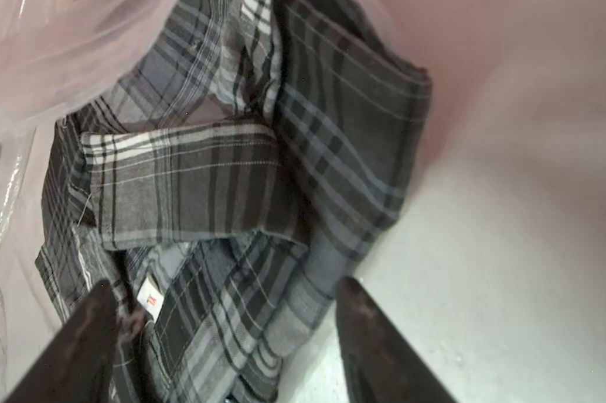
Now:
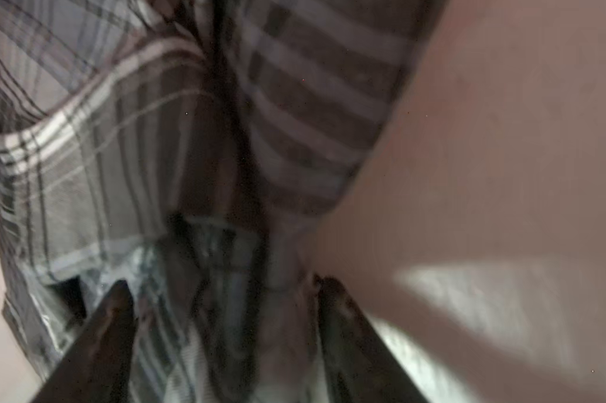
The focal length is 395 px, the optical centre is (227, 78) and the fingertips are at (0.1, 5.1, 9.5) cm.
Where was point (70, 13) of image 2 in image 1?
[162, 67]
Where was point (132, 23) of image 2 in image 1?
[217, 97]
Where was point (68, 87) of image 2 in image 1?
[149, 116]
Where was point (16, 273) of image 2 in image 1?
[62, 235]
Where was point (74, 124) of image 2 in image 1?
[155, 145]
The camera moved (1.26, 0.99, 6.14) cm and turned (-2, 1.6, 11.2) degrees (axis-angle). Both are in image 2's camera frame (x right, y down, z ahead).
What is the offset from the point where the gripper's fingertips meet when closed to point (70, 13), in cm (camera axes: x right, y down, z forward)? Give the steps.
Match in image 1: (162, 67)
Lens distortion: small
Corrected for the turn = (162, 67) rotated by (2, -1.6, -11.2) degrees = (148, 67)
Parallax in x = 148 − 70 = 78 px
Pixels from centre = 148 − 227 = -79 px
Depth = (focal length × move right − pixels from centre × move ahead) ÷ parallax = (395 × 1.26 − (-79) × 6.14) ÷ 78 = (497.7 − (-485.06)) ÷ 78 = 982.76 ÷ 78 = 12.6 cm
Right of the camera ≈ -5.0 cm
Down from the camera ≈ -1.9 cm
Offset = (right, down, depth) − fingertips = (-5.0, -1.9, 12.6) − (0.1, 5.1, 9.5) = (-5.1, -7.0, 3.1) cm
Is that point where the fingertips would close? no
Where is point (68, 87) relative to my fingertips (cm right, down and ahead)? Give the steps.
Match in image 1: (149, 116)
Lens distortion: small
Corrected for the turn = (149, 116) rotated by (2, -1.6, -11.2) degrees = (145, 118)
Parallax in x = 145 − 68 = 77 px
Pixels from centre = 145 − 227 = -82 px
Depth = (focal length × move right − pixels from centre × move ahead) ÷ parallax = (395 × 1.26 − (-82) × 6.14) ÷ 77 = (497.7 − (-503.48)) ÷ 77 = 1001.18 ÷ 77 = 13.0 cm
Right of the camera = (x − centre x) × depth ÷ focal length = (68 − 227) × 13.0 ÷ 395 = -5.2 cm
Down from the camera = (y − centre y) × depth ÷ focal length = (87 − 78) × 13.0 ÷ 395 = 0.3 cm
Offset = (right, down, depth) − fingertips = (-5.2, 0.3, 13.0) − (0.1, 5.1, 9.5) = (-5.3, -4.8, 3.5) cm
Is that point where the fingertips would close? no
